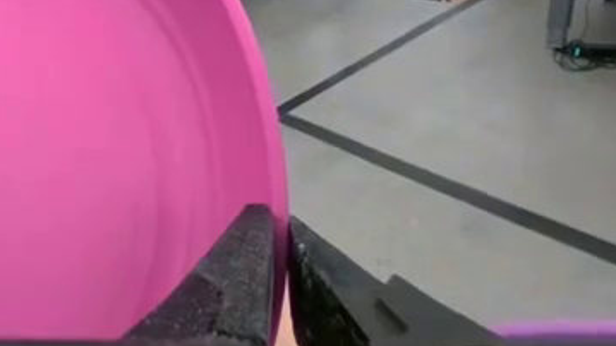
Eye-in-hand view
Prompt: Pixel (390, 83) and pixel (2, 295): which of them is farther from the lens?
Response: pixel (390, 83)

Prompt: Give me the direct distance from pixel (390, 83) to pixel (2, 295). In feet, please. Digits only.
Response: 7.5

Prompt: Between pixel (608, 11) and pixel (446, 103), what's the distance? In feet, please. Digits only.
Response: 3.0

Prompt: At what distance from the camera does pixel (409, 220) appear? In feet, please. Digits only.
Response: 5.6

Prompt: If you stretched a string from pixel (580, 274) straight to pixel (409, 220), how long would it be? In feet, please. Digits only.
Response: 1.4

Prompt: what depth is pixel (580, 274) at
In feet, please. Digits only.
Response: 5.0

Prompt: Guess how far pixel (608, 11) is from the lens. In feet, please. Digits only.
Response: 8.3

